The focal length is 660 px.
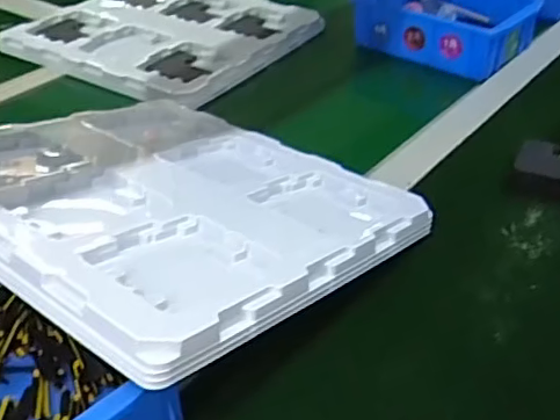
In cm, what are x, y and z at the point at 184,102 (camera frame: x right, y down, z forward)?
(-10.4, -11.8, 72.6)

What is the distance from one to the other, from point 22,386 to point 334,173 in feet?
0.96

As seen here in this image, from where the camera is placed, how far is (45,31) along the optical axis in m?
0.88

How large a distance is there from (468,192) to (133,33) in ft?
1.71

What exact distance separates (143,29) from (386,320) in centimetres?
59.4

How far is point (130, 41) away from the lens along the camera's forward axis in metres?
0.86

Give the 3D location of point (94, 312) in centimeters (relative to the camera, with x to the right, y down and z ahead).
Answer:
(-9.5, 5.3, 34.6)

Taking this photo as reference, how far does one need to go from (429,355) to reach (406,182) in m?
0.21

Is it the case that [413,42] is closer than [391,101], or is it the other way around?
[413,42]

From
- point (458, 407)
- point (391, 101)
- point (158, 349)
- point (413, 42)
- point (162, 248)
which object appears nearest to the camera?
point (158, 349)

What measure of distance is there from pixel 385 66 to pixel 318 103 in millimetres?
130

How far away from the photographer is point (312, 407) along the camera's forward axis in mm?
397

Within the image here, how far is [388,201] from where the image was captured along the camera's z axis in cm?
53.0

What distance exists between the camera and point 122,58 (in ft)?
2.67

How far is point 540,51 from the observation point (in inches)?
32.93

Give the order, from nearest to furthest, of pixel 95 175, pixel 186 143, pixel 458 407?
pixel 458 407
pixel 95 175
pixel 186 143

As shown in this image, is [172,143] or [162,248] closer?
[162,248]

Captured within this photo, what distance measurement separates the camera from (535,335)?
43.1 centimetres

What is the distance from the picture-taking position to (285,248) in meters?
0.43

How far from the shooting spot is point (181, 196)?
48.9cm

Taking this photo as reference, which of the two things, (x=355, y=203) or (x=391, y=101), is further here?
(x=391, y=101)

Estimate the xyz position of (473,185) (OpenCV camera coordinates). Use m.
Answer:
(0.172, -0.022, 0.581)

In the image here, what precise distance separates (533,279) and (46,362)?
0.35 meters
